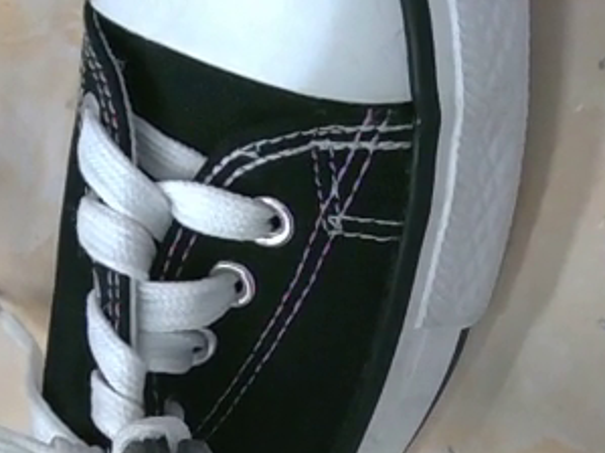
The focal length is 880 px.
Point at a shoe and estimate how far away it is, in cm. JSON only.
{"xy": [304, 118], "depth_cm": 14.3}
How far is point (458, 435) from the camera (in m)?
0.173
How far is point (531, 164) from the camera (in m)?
0.155
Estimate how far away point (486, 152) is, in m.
0.142
